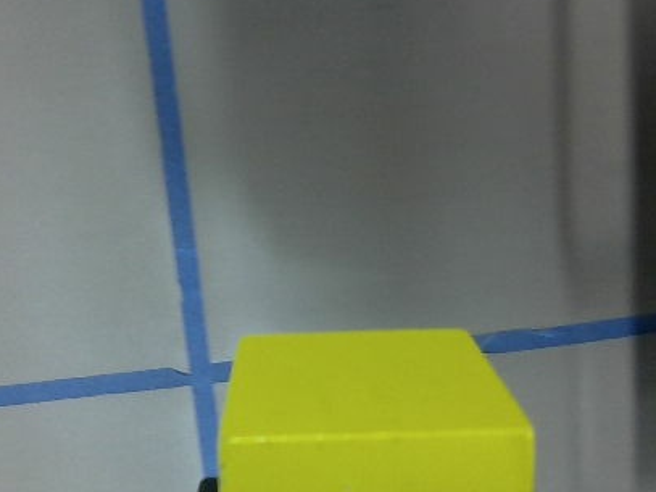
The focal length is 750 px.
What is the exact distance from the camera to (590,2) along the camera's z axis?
327 millimetres

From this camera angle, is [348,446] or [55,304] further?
[55,304]

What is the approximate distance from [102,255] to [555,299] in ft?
0.688

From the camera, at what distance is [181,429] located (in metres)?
0.352

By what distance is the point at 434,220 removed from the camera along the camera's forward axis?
34.1 centimetres

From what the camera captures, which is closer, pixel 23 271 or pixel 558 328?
pixel 23 271

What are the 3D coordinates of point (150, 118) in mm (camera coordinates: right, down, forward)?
(-76, -55, 320)

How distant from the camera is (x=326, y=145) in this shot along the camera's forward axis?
329 mm

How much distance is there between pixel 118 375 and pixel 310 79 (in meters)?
0.160

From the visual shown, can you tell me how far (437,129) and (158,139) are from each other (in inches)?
4.81

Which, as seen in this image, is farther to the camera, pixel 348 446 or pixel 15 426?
pixel 15 426

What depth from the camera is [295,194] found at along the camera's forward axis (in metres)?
0.333

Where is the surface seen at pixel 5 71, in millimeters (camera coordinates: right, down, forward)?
(-135, -73, 310)

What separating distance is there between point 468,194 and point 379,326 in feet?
0.240

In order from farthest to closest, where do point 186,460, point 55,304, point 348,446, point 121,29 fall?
point 186,460, point 55,304, point 121,29, point 348,446

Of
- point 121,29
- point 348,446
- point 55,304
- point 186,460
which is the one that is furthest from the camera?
point 186,460

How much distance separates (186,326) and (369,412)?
23.1 centimetres

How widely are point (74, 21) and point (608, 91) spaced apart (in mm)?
232

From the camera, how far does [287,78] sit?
1.055 ft

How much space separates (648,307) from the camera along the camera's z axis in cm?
35.9

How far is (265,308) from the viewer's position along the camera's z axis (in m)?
0.343

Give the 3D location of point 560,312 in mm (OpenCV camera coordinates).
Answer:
(109, 31, 356)

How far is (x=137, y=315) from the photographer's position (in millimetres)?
338
